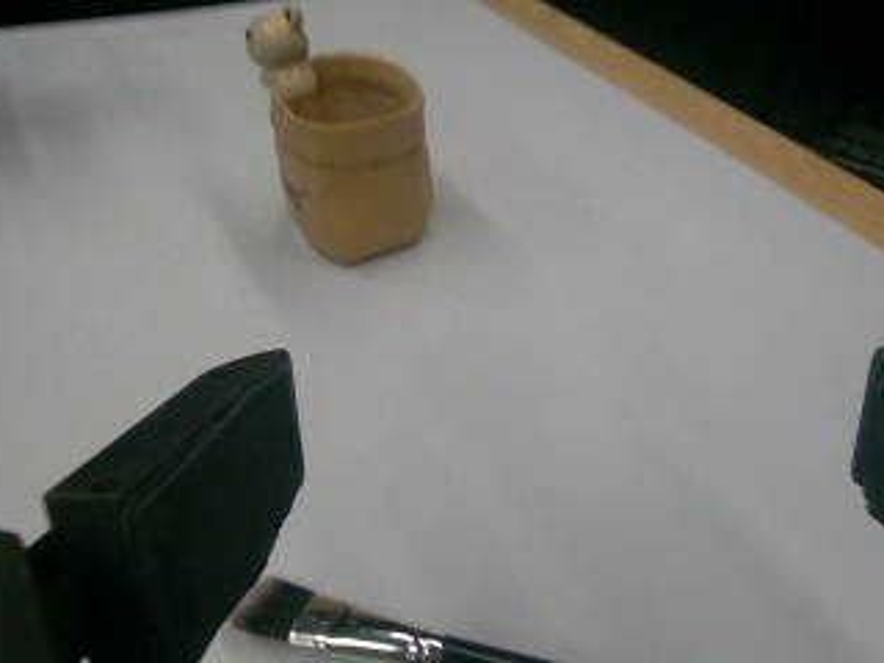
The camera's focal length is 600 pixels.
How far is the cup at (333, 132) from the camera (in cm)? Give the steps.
Actual size ≈ 6.8 cm
Edges: (278, 146), (422, 110)
Size in pixels = √((422 - 278)² + (146 - 110)²) = 148 px
Distance = focal length × actual size / size in pixels = 600 × 6.8 / 148 = 27.6 cm
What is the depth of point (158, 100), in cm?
41.0
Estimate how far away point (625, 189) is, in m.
0.38
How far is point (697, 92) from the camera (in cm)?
52.3
